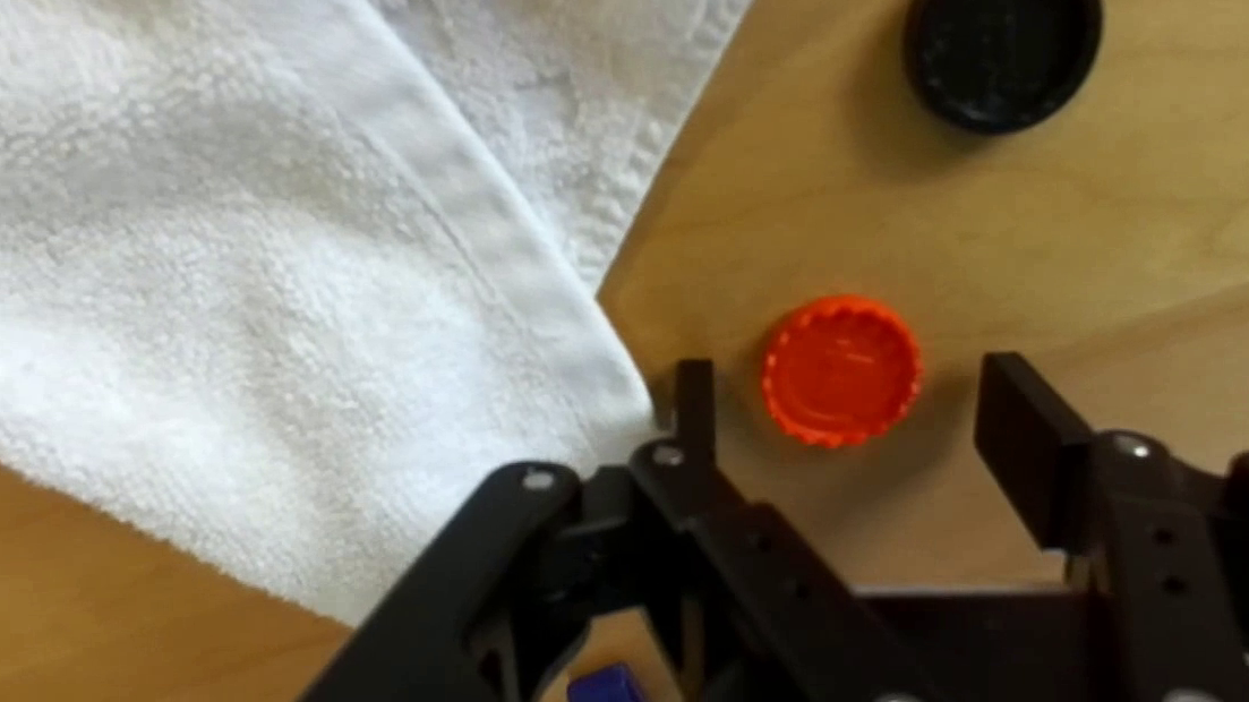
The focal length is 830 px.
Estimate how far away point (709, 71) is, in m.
0.129
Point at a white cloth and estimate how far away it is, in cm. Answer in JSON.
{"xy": [315, 171], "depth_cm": 12.8}
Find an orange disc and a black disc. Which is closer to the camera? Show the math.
Orange disc: pixel (841, 373), depth ≈ 16.2 cm
Black disc: pixel (1004, 35), depth ≈ 13.4 cm
Compare the depths: 13.4 < 16.2
Answer: black disc
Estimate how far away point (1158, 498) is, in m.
0.105
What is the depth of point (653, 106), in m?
0.134
